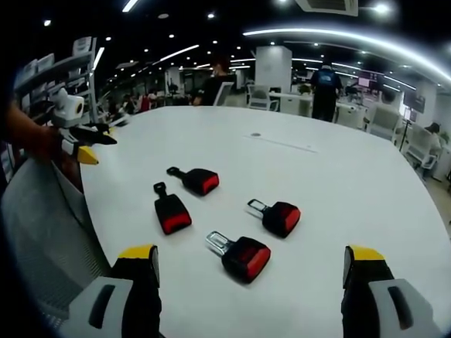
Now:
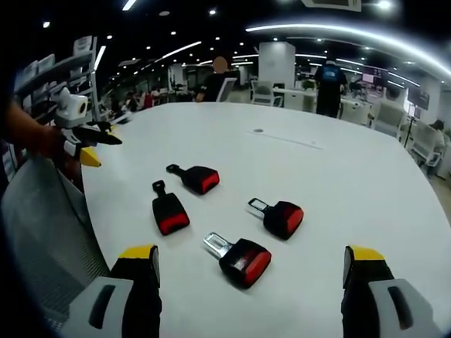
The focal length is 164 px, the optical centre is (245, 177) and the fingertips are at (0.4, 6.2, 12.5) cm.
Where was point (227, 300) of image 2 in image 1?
[228, 297]
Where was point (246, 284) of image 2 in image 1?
[247, 279]
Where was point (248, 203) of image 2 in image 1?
[247, 203]
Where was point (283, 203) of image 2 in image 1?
[281, 204]
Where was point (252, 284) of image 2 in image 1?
[253, 279]
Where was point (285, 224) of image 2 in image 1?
[283, 223]
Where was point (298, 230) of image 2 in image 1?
[295, 229]
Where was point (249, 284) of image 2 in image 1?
[250, 279]
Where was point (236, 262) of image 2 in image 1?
[237, 258]
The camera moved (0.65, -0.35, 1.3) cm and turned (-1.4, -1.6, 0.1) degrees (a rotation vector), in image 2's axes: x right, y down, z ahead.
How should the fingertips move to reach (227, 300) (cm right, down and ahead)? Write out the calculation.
Match in image 1: (228, 297)
Lens distortion: too large to triangulate
Estimated depth ≈ 14.3 cm
Right of the camera ≈ -2.0 cm
Down from the camera ≈ 13.7 cm
From the fingertips = (right, down, depth) - fingertips = (-2.0, 13.7, 14.3) - (0.4, 6.2, 12.5) = (-2.4, 7.5, 1.8) cm
Between the fingers? no
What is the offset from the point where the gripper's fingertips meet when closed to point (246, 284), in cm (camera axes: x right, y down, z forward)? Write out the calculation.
Match in image 1: (247, 279)
Lens distortion: too large to triangulate
Estimated depth ≈ 14.8 cm
Right of the camera ≈ 0.0 cm
Down from the camera ≈ 11.5 cm
From the fingertips = (right, down, depth) - fingertips = (0.0, 11.5, 14.8) - (0.4, 6.2, 12.5) = (-0.4, 5.3, 2.3) cm
Between the fingers? no
